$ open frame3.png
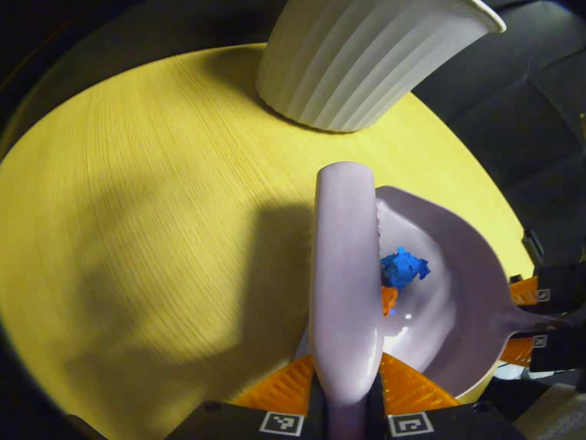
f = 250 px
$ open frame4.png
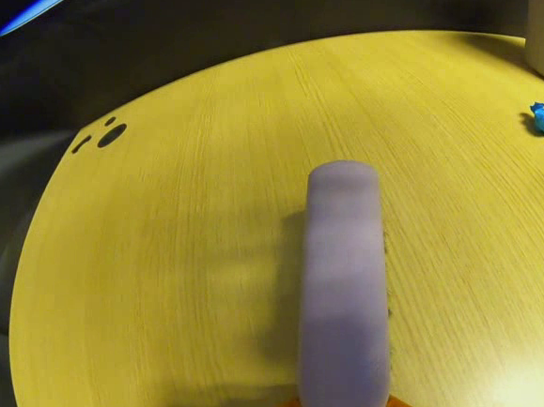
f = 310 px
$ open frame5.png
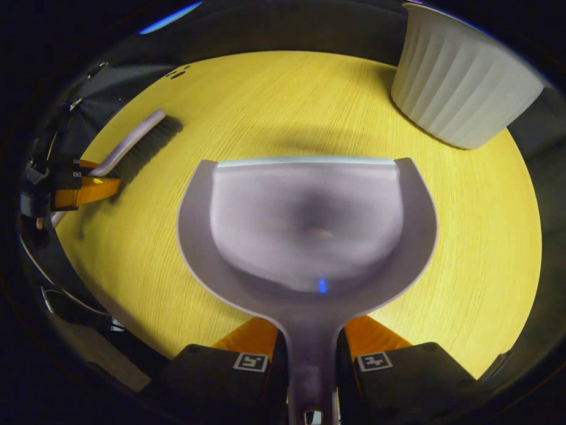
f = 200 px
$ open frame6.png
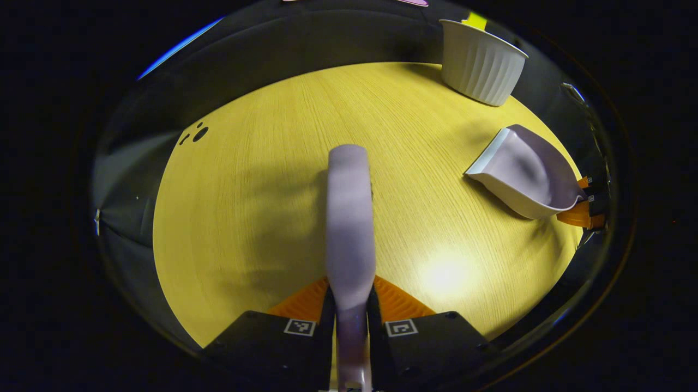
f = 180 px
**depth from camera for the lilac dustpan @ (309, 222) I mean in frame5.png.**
Roughly 167 millimetres.

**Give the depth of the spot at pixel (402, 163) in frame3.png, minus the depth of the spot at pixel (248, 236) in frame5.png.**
100 millimetres.

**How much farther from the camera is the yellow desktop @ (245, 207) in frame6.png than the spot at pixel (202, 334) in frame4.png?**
28 millimetres.

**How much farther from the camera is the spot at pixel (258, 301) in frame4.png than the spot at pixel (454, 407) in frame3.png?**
119 millimetres.

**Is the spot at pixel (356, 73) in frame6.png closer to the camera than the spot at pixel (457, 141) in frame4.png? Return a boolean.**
False

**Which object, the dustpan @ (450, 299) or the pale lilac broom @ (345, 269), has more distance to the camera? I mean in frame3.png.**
The dustpan.

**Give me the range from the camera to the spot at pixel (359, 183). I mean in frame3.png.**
Roughly 138 millimetres.

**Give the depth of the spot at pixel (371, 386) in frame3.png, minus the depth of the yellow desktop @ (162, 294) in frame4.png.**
-106 millimetres.

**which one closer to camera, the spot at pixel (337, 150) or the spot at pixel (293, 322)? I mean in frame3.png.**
The spot at pixel (293, 322).

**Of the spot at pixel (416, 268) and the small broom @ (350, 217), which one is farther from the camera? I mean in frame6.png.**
The spot at pixel (416, 268).

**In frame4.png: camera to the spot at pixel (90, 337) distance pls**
Roughly 190 millimetres.

